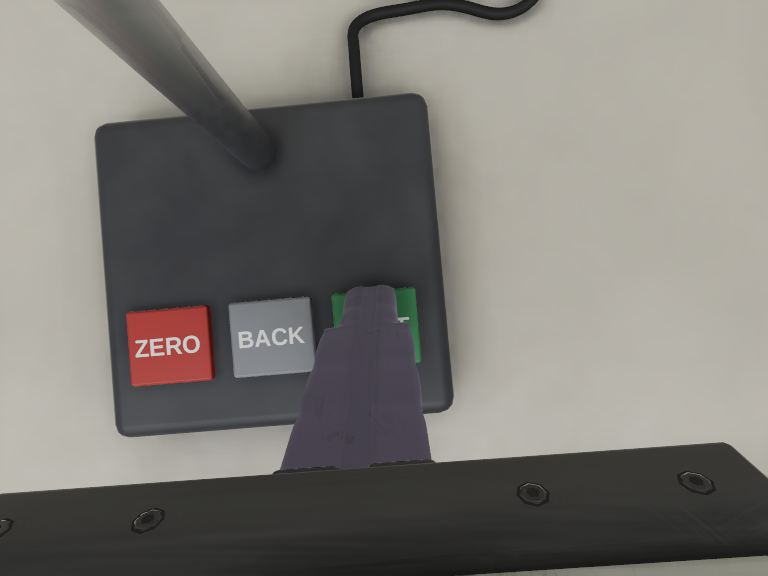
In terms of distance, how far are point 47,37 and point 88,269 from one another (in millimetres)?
135

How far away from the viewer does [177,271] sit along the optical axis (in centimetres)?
22.1

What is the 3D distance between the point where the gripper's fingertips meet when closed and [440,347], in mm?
38

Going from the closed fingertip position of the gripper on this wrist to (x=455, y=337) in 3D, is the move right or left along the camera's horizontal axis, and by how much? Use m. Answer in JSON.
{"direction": "right", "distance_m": 0.045}

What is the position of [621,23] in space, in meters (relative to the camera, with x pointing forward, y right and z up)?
(0.249, 0.131, 0.146)

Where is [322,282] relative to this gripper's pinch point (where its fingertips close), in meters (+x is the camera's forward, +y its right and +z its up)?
(0.011, -0.025, 0.013)

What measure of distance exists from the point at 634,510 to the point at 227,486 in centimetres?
6.2

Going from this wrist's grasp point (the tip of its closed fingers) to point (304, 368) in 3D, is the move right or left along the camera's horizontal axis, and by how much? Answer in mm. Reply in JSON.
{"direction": "left", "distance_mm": 32}

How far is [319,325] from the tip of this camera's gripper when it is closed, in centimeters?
2.9

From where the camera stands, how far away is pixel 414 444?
9.7 cm

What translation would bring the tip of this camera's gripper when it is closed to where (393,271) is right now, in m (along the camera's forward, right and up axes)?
(0.010, 0.010, 0.018)

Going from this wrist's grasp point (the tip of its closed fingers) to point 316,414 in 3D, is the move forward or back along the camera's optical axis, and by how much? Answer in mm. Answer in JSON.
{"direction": "back", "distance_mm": 97}

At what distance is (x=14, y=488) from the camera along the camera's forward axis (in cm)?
25.4

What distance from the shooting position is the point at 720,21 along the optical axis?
0.812 ft

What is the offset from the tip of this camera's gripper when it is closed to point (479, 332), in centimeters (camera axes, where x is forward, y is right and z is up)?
(4.0, 5.8, -1.4)

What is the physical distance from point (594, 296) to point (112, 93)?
0.293m

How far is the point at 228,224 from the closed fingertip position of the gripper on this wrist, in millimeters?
83

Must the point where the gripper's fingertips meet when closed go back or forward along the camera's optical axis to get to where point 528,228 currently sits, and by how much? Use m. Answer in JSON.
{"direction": "forward", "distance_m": 0.041}

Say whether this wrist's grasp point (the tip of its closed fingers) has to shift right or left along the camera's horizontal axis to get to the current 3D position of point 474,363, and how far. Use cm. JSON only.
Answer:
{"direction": "right", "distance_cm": 5.5}

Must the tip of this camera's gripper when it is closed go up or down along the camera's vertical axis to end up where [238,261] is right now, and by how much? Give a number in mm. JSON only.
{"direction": "up", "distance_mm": 23}
